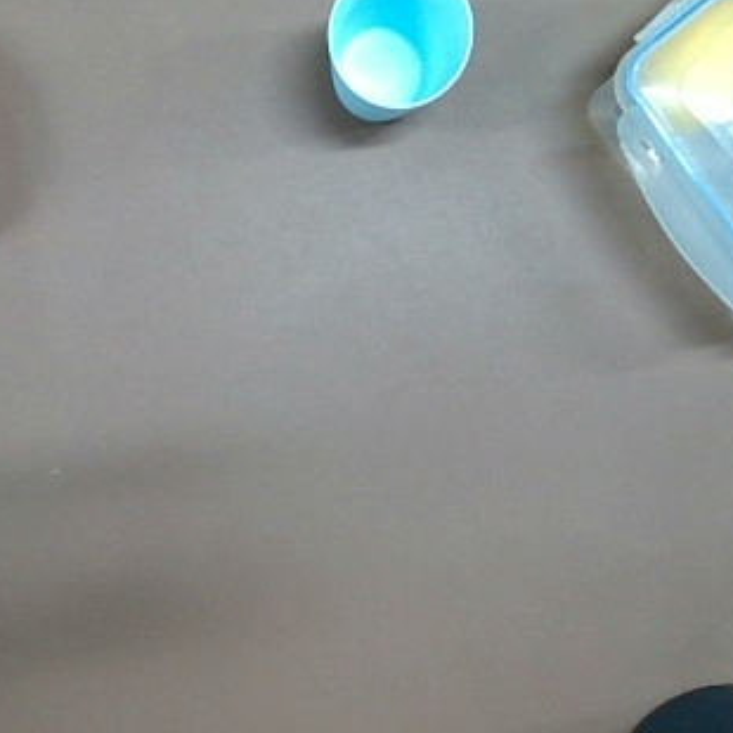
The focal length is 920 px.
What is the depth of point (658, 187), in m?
0.534
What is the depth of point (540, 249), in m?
0.577
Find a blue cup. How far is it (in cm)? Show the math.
Pixel: (398, 20)
Edges: (329, 40), (471, 40)
Size in the image = 471 - 329 = 142 px
Actual size ≈ 8.2 cm
Depth = focal length * actual size / size in the image = 920 * 8.2 / 142 = 53.1 cm
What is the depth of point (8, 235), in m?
0.578
